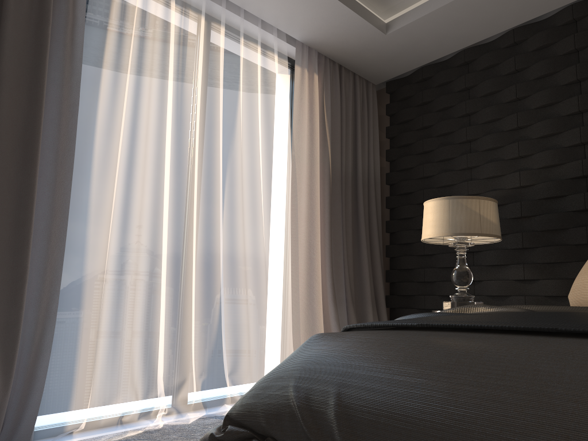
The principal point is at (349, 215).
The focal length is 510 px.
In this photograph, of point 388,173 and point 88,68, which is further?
point 388,173

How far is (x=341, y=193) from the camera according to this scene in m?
3.84

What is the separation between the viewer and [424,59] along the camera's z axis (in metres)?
3.91

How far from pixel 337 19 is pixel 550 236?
1.97 m

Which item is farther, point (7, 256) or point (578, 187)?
point (578, 187)

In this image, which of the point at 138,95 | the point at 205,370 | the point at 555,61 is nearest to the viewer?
the point at 138,95

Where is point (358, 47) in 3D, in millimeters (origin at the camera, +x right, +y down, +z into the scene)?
(68, -1243, 3736)

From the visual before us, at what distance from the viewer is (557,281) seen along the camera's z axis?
2.99m

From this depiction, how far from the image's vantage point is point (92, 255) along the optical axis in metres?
2.38

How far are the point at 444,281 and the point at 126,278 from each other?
210 centimetres

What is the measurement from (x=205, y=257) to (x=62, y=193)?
2.88ft

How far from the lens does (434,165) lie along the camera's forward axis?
3.82 metres

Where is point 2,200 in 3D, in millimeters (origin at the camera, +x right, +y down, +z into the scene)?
(-1382, -61, 2009)

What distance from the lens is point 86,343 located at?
2.32 meters

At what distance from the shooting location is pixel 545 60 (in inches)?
127

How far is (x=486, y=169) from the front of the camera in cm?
346

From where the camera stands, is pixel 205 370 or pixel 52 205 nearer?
pixel 52 205

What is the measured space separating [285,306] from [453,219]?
1.30 meters

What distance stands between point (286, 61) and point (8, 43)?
180 centimetres

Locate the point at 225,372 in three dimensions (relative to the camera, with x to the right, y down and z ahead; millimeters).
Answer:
(-708, 893, 2876)

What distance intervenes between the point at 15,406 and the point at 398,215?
2758 millimetres

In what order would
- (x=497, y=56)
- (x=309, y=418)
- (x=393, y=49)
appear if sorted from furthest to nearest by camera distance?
1. (x=393, y=49)
2. (x=497, y=56)
3. (x=309, y=418)

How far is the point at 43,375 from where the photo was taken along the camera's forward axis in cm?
210
